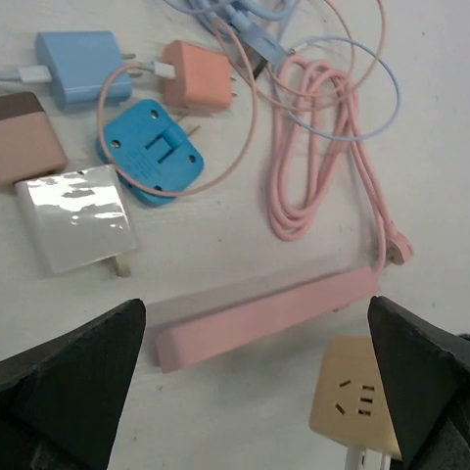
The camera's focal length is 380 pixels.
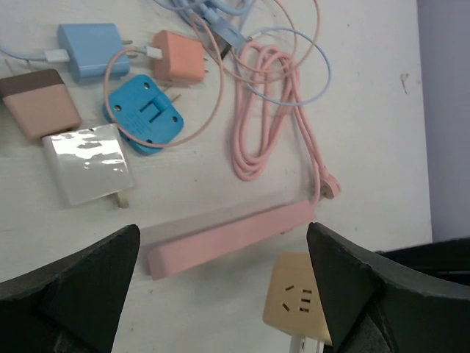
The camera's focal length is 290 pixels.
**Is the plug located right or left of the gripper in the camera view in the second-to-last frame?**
left

